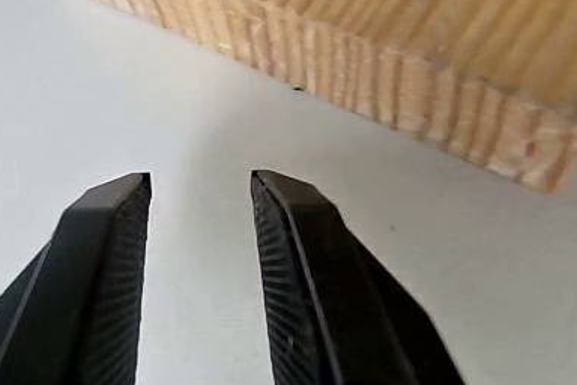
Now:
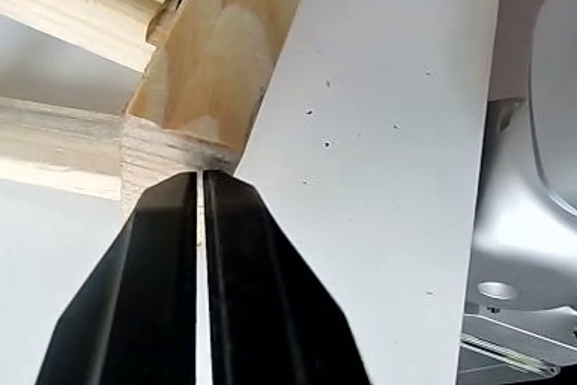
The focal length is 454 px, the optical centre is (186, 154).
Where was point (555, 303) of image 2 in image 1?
out of view
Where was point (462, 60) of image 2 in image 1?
out of view
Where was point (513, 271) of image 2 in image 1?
out of view
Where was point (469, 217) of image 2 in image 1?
out of view
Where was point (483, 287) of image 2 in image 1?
out of view
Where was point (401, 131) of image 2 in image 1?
out of view
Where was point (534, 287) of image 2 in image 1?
out of view
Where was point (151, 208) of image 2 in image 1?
on the gripper
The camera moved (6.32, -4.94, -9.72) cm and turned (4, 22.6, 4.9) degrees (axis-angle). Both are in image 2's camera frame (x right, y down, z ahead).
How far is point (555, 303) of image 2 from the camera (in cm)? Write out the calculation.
In image 1: out of view, so can't triangulate
Estimated depth ≈ 27.2 cm
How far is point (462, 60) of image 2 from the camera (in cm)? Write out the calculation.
In image 1: out of view, so can't triangulate
Estimated depth ≈ 29.0 cm
